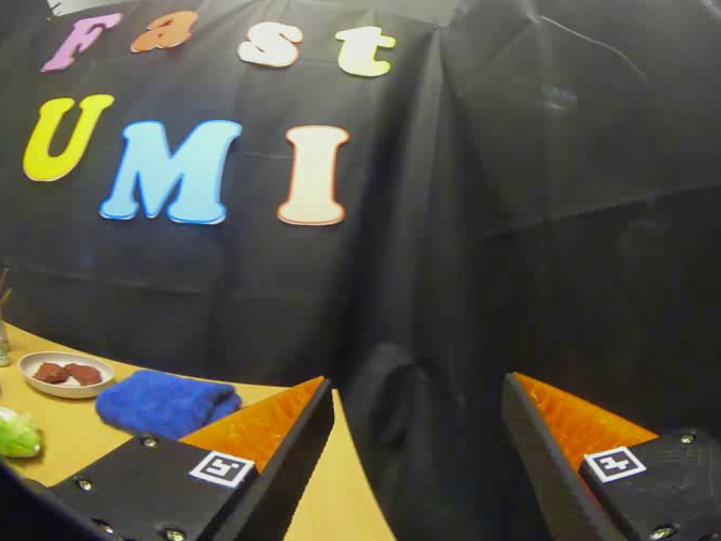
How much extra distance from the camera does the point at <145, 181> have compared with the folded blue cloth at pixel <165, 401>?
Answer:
Roughly 335 millimetres.
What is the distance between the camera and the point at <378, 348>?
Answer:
Roughly 881 millimetres.
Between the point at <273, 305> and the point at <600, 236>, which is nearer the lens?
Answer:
The point at <600, 236>.
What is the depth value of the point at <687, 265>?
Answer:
Roughly 226 millimetres.
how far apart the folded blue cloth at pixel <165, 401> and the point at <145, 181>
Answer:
Roughly 625 millimetres.
